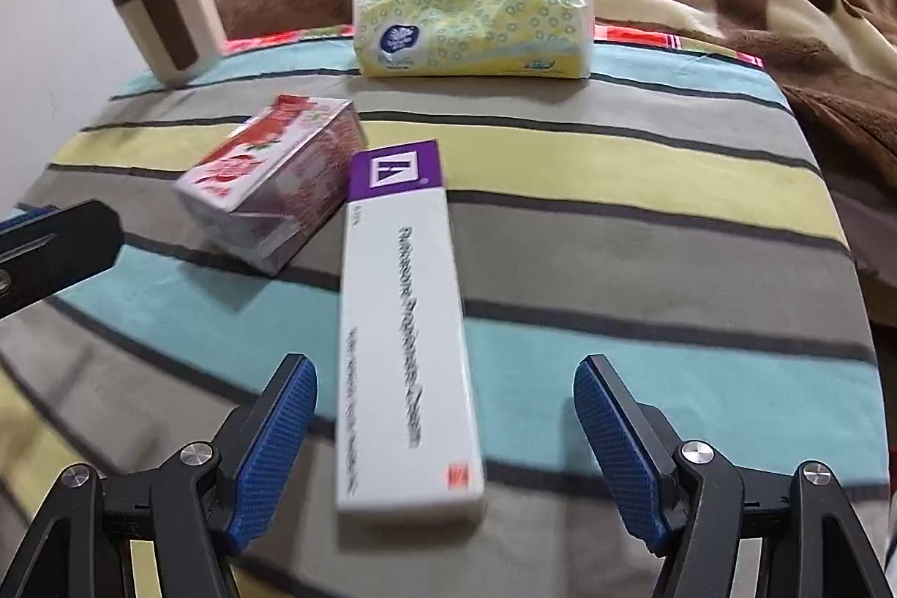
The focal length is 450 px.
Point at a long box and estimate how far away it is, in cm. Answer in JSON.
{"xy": [404, 342], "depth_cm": 11.9}
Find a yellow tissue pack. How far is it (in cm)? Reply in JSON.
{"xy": [477, 12], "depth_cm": 22.1}
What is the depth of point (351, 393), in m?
0.111
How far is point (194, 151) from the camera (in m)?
0.245
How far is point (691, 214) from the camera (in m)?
0.158
